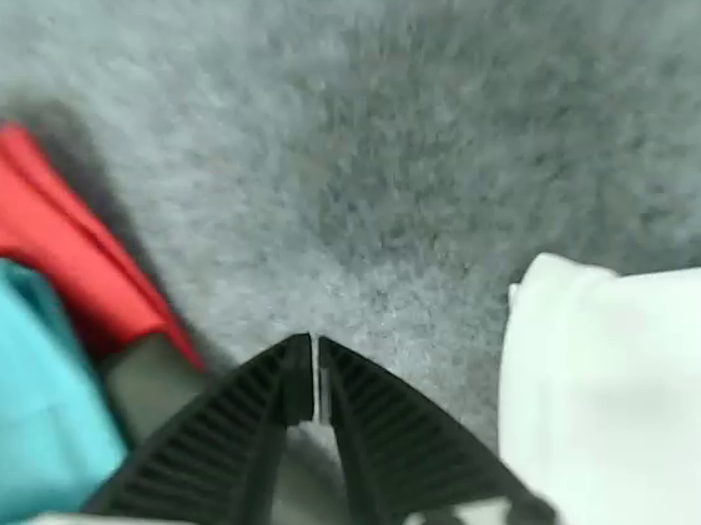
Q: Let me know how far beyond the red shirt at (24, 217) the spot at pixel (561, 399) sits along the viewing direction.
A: roughly 2.3 cm
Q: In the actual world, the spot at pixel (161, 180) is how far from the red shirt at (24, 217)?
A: roughly 3.3 cm
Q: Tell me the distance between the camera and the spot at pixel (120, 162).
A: roughly 14.7 cm
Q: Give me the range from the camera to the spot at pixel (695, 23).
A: roughly 13.3 cm
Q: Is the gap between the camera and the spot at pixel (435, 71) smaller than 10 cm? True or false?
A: false
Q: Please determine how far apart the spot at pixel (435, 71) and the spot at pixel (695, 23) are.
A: roughly 6.1 cm
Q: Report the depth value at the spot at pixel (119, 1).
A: roughly 13.7 cm
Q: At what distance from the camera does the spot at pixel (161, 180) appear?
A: roughly 14.7 cm
